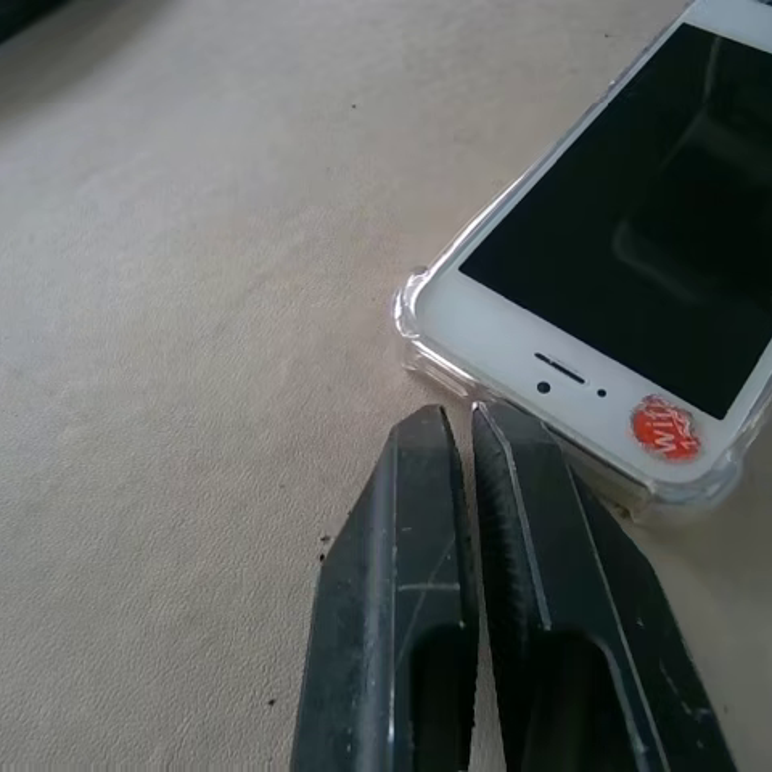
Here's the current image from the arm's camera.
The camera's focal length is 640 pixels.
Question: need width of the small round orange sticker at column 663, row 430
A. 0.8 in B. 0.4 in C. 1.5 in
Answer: B

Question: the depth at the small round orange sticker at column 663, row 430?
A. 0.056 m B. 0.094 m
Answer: B

